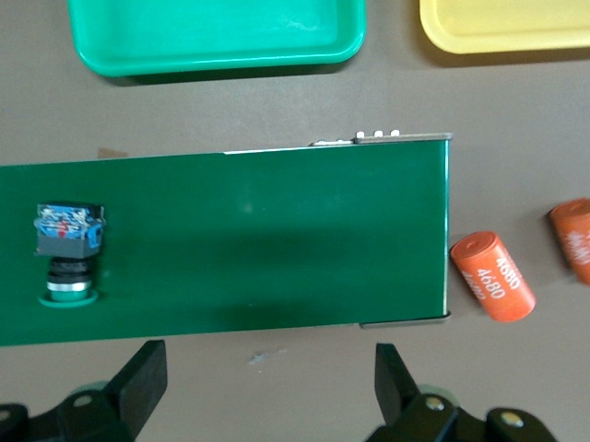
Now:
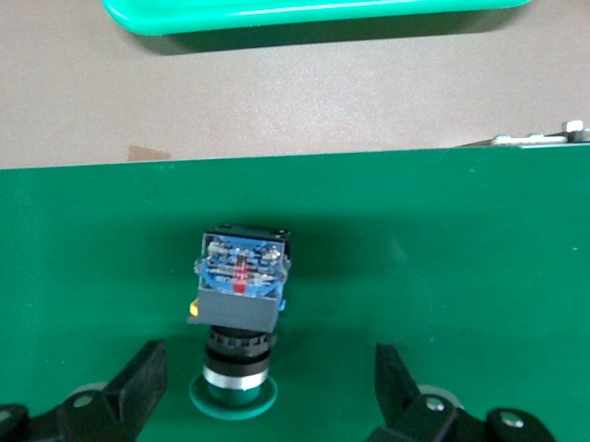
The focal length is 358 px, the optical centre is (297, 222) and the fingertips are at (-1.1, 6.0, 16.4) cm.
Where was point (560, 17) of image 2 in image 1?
[371, 66]
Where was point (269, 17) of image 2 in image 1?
[190, 66]
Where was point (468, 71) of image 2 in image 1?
[321, 97]
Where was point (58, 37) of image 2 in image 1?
[45, 74]
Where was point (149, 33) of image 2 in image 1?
[111, 75]
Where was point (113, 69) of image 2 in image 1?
[86, 96]
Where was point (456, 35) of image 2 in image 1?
[313, 75]
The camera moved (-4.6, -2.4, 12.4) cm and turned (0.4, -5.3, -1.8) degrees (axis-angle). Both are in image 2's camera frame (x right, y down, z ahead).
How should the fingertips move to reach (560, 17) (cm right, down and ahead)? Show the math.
In image 1: (371, 66)
Lens distortion: small
Without the rotation = (371, 66) rotated by (-0.4, 5.3, 1.8) degrees = (411, 68)
Shift in x = 411 - 560 = -149 px
Pixels from centre = 411 - 297 = 114 px
Depth = (focal length × move right - pixels from centre × move ahead) / shift = (358 × (-4.6) - 114 × 12.4) / (-149) = (-1646.8 - 1413.6) / (-149) = -3060.4 / (-149) = 20.5 cm
Right of the camera ≈ 15.2 cm
Down from the camera ≈ -11.9 cm
Offset = (right, down, depth) - fingertips = (15.2, -11.9, 20.5) - (-1.1, 6.0, 16.4) = (16.3, -17.9, 4.1) cm
If I closed now, would that point be between the fingertips? no
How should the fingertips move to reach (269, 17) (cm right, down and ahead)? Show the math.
In image 1: (190, 66)
Lens distortion: small
Without the rotation = (190, 66) rotated by (-0.4, 5.3, 1.8) degrees = (230, 70)
Shift in y = 70 - 17 = 53 px
Pixels from centre = 70 - 222 = -152 px
Depth = (focal length × move down - pixels from centre × move ahead) / shift = (358 × (-2.4) - (-152) × 12.4) / 53 = (-859.2 - (-1884.8)) / 53 = 1025.6 / 53 = 19.4 cm
Right of the camera = (x - centre x) × depth / focal length = (269 - 297) × 19.4 / 358 = -1.5 cm
Down from the camera = (y - centre y) × depth / focal length = (17 - 222) × 19.4 / 358 = -11.1 cm
Offset = (right, down, depth) - fingertips = (-1.5, -11.1, 19.4) - (-1.1, 6.0, 16.4) = (-0.4, -17.1, 3.0) cm
If I closed now, would that point be between the fingertips? no
